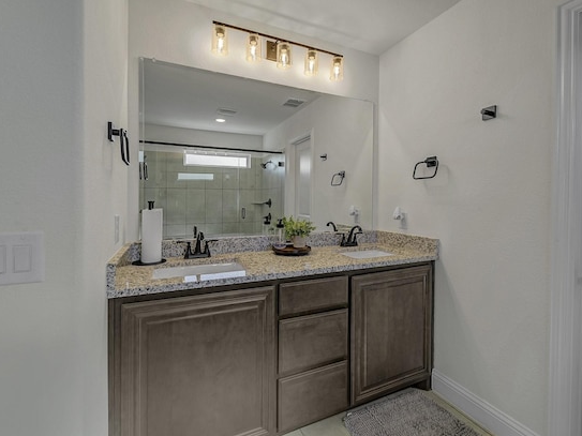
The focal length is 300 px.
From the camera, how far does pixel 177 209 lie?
1.95m

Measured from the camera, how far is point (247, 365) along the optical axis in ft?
4.96

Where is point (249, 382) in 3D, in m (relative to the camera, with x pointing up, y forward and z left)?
(-0.81, 1.52, 0.20)

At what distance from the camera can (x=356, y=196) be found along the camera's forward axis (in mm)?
2497

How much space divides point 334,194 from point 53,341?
198 cm

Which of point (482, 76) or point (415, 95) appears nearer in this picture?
point (482, 76)

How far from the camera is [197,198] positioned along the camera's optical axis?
201 cm

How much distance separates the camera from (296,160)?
7.52 feet

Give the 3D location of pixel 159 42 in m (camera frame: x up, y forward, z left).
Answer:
(1.08, 1.81, 0.81)

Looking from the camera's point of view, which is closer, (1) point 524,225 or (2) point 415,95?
(1) point 524,225

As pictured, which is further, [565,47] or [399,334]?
[399,334]

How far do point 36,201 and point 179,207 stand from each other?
1195 millimetres

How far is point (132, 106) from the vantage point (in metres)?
1.81

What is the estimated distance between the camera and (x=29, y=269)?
765 mm

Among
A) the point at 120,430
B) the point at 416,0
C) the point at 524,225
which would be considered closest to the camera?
the point at 120,430

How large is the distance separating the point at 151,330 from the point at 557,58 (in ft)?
7.17

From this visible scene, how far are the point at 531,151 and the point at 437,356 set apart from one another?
1407mm

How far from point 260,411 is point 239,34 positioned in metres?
2.28

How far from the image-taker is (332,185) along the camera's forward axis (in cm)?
244

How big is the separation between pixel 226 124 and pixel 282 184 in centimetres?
58

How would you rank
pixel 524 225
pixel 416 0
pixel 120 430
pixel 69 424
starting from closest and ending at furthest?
pixel 69 424 < pixel 120 430 < pixel 524 225 < pixel 416 0

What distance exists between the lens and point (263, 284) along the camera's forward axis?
153 centimetres

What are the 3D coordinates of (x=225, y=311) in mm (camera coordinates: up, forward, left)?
(-435, 1445, 307)
